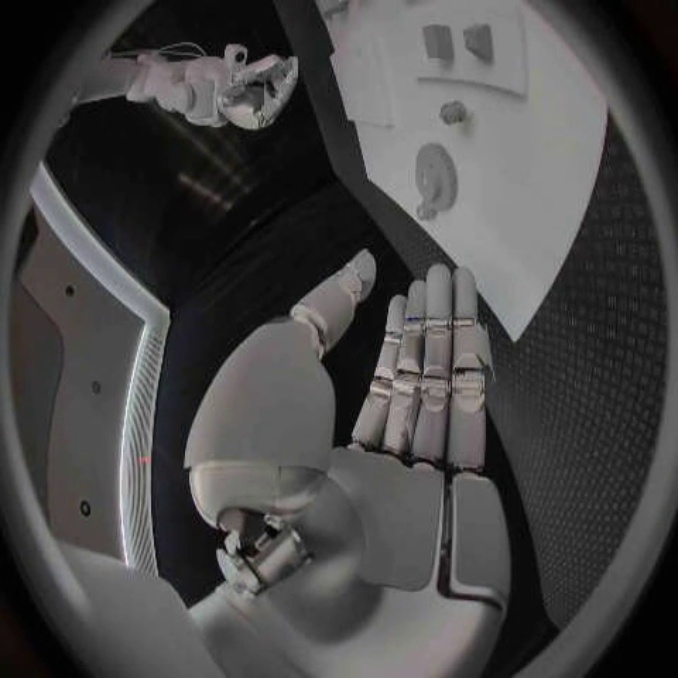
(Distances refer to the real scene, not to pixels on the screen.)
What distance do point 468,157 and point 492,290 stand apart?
4.09 inches

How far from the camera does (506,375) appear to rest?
17.7 centimetres

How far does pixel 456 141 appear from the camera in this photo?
11.5cm

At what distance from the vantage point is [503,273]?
13.4 cm

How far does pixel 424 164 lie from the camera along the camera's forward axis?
0.154m

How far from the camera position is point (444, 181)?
0.473 ft

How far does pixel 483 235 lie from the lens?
140 mm

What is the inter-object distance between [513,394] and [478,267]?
12.6cm

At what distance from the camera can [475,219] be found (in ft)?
0.467

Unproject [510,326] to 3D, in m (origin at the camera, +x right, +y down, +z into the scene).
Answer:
(0.165, -0.010, 0.147)

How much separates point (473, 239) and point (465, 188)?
0.042 meters

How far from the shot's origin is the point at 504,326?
156 millimetres

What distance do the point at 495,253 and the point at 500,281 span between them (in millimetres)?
22

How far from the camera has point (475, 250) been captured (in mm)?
161

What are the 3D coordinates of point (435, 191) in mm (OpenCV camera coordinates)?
(92, -117, 157)

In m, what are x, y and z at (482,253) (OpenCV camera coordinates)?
(0.136, -0.067, 0.153)

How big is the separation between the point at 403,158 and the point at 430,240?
0.098 m

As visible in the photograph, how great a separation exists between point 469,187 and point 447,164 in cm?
2.7
